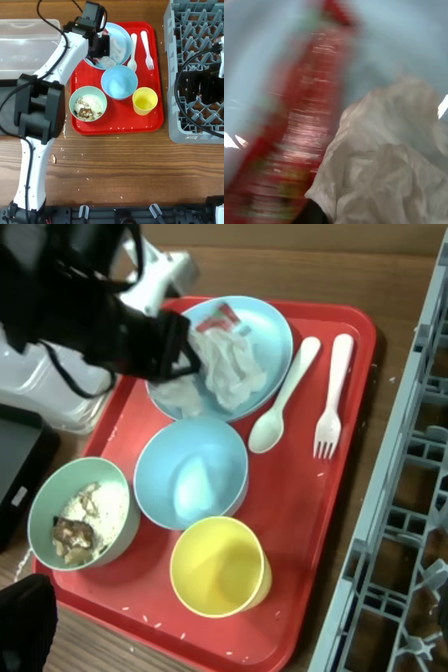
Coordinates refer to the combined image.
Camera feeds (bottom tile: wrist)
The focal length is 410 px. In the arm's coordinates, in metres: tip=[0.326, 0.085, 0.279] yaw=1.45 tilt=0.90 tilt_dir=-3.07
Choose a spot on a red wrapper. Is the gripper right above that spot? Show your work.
Red wrapper: at (232, 315)
Going straight down, the gripper lands at: (325, 628)
Error right in the image ≈ -0.088 m
Error up in the image ≈ 0.352 m
Image right, in the arm's axes = (cos(yaw), sin(yaw)) = (cos(1.45), sin(1.45)) = (0.121, 0.993)
Image up, in the arm's axes = (-sin(yaw), cos(yaw)) = (-0.993, 0.121)
Move = error right × image right + error up × image up = -0.088 × (0.121, 0.993) + 0.352 × (-0.993, 0.121) = (-0.360, -0.045) m
Target = tip + move = (0.326, 0.085) + (-0.360, -0.045) = (-0.034, 0.040) m
Distance to move = √((-0.360)² + (-0.045)²) = 0.363 m
Lined up (within 0.02 m)? 0.363 ≥ 0.02, so no
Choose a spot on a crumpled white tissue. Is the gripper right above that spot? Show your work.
Crumpled white tissue: at (225, 365)
Going straight down, the gripper lands at: (325, 628)
Error right in the image ≈ -0.092 m
Error up in the image ≈ 0.273 m
Image right, in the arm's axes = (cos(yaw), sin(yaw)) = (cos(1.45), sin(1.45)) = (0.121, 0.993)
Image up, in the arm's axes = (-sin(yaw), cos(yaw)) = (-0.993, 0.121)
Move = error right × image right + error up × image up = -0.092 × (0.121, 0.993) + 0.273 × (-0.993, 0.121) = (-0.282, -0.058) m
Target = tip + move = (0.326, 0.085) + (-0.282, -0.058) = (0.044, 0.027) m
Distance to move = √((-0.282)² + (-0.058)²) = 0.288 m
Lined up (within 0.02 m)? 0.288 ≥ 0.02, so no
